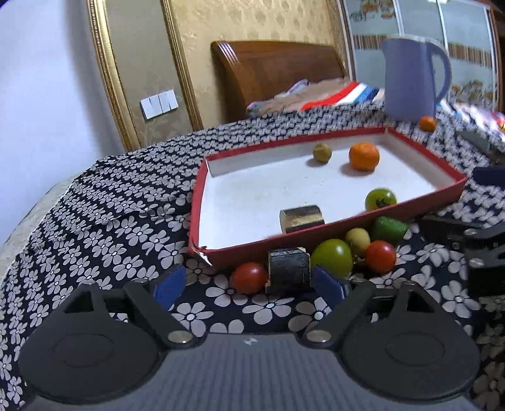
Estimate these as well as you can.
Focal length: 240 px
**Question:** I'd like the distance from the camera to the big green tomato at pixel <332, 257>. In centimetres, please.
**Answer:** 16.9 centimetres

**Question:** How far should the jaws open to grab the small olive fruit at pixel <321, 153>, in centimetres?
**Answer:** 2.9 centimetres

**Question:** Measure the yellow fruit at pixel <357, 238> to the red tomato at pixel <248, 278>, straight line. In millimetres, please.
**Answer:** 95 millimetres

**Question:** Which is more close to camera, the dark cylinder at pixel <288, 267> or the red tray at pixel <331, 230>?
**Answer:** the dark cylinder

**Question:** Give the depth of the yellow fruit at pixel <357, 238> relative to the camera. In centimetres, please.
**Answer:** 18.2 centimetres

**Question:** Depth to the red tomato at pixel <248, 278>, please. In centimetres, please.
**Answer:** 17.7 centimetres

